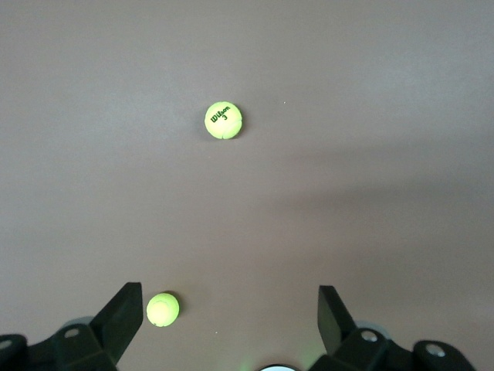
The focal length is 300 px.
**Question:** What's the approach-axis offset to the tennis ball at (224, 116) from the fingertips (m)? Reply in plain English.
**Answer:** Only counting the approach direction, the tennis ball at (224, 116) is forward of the fingertip plane by 0.384 m.

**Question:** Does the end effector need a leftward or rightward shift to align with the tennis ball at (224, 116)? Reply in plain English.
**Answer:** In this image, the tennis ball at (224, 116) sits on the gripper's left.

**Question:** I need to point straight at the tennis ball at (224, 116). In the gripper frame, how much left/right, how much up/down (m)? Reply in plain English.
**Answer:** The in-plane displacement from the gripper axis to the tennis ball at (224, 116) amounts to 0.035 m to the left and 0.158 m up.

